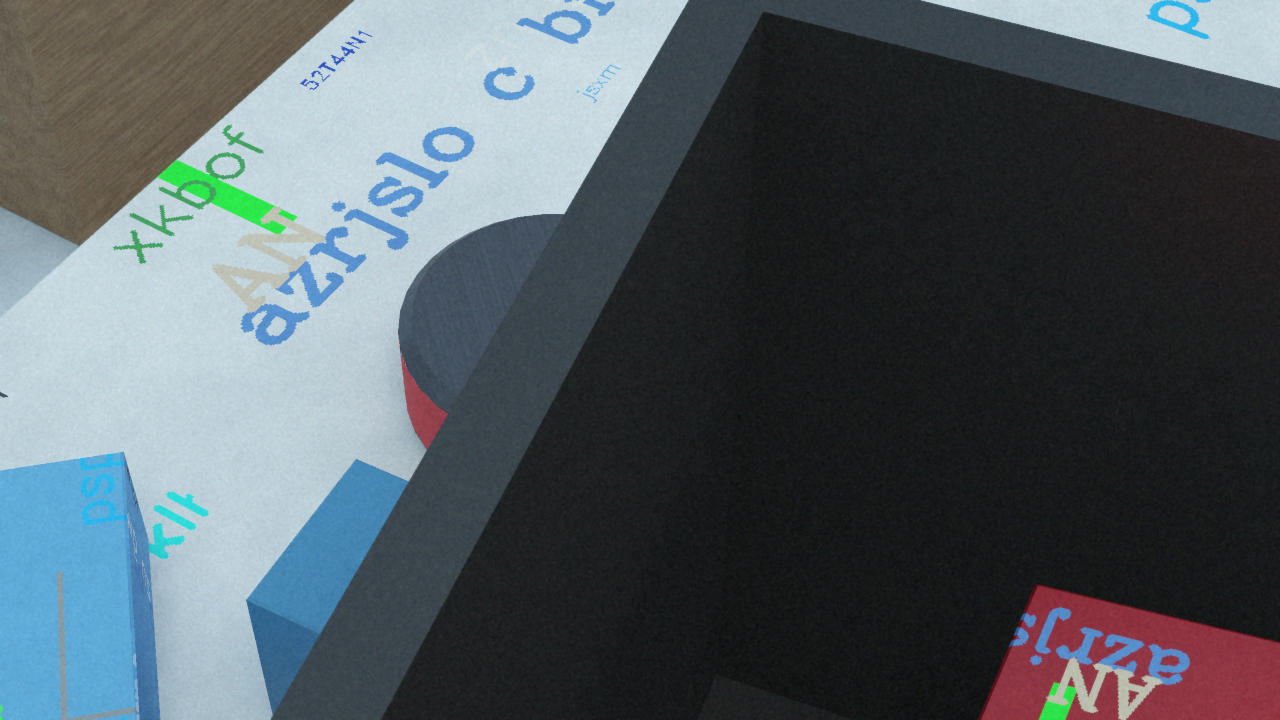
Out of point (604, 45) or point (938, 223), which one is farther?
point (604, 45)

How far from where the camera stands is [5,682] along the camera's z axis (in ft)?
1.593

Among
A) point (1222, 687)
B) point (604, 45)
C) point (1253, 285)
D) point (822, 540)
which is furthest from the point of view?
point (604, 45)

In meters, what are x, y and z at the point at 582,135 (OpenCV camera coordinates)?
(-0.019, -0.073, 0.670)

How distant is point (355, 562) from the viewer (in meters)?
0.487

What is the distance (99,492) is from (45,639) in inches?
1.76

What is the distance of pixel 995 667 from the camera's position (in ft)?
1.591

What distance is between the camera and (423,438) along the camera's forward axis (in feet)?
1.890

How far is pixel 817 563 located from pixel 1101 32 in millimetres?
300

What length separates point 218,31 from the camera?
6.161 feet

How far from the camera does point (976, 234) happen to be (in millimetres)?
389

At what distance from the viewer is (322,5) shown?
6.596 feet

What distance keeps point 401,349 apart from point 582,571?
220 mm

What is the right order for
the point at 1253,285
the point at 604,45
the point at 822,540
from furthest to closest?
the point at 604,45, the point at 822,540, the point at 1253,285

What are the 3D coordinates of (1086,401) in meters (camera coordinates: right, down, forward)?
(0.089, 0.008, 0.410)

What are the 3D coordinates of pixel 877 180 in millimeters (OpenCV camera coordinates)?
(45, -34, 388)

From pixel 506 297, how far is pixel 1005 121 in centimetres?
23.3

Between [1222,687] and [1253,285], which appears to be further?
[1253,285]

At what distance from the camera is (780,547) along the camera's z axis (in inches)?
18.98

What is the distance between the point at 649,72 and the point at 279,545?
0.248 m

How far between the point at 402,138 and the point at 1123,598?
0.310 meters

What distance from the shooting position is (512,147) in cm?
66.6

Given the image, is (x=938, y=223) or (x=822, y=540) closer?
(x=938, y=223)
